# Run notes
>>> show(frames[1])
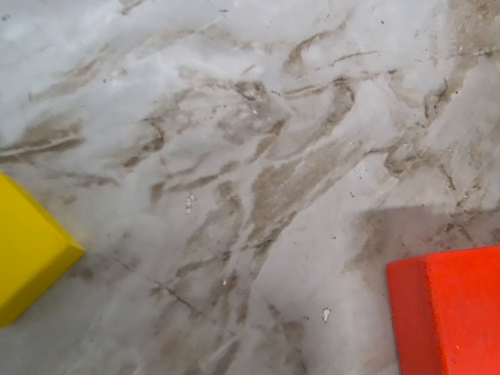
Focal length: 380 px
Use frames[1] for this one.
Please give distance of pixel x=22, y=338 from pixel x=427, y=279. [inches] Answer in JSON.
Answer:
{"value_in": 4.8}
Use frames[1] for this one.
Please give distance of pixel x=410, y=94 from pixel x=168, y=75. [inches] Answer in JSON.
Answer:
{"value_in": 3.7}
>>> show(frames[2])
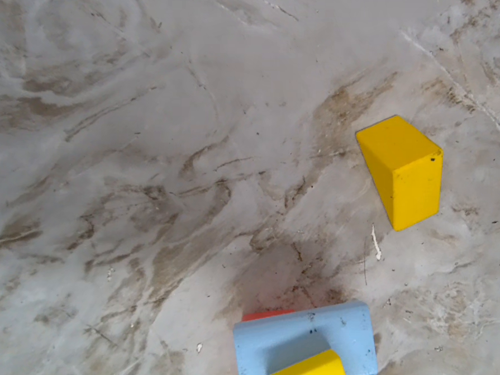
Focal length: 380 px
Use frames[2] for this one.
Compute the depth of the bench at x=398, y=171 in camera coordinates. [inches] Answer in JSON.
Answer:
{"value_in": 7.3}
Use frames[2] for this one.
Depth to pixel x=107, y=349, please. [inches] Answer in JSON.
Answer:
{"value_in": 7.9}
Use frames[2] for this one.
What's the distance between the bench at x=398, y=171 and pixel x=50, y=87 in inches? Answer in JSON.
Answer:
{"value_in": 7.4}
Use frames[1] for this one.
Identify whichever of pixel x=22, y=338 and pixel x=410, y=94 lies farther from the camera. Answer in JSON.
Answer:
{"value": "pixel x=410, y=94"}
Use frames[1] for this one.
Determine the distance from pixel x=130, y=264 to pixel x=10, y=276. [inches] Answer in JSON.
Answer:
{"value_in": 1.3}
